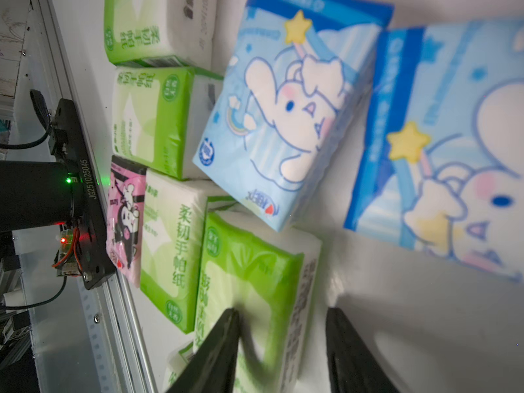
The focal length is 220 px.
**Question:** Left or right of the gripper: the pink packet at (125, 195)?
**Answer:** left

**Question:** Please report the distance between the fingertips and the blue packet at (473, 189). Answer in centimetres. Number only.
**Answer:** 8

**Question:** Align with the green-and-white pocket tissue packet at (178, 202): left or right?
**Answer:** left

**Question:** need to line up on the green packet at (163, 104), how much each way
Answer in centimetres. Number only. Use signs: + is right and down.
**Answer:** -6, -8

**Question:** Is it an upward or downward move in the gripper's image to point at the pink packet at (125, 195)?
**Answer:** up

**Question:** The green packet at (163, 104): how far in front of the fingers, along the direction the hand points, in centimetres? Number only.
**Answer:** 5

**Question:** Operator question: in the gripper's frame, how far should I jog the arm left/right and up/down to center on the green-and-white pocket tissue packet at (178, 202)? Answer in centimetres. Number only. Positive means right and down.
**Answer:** -5, -4

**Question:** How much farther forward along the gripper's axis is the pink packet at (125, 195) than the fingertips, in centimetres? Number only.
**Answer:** 6

